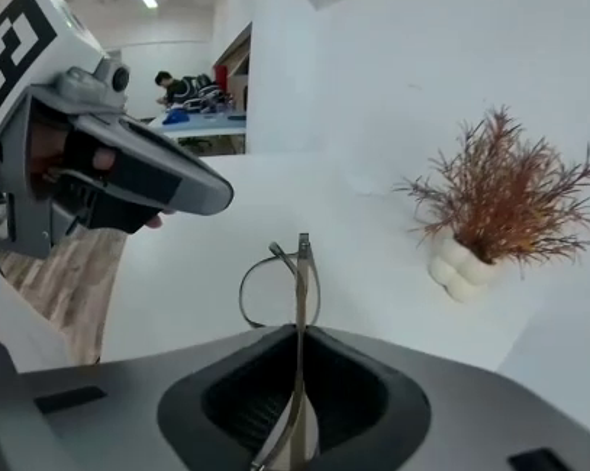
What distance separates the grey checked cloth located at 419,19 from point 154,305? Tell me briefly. I can't spot any grey checked cloth.
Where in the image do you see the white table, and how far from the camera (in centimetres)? 352,221, 44.2 cm
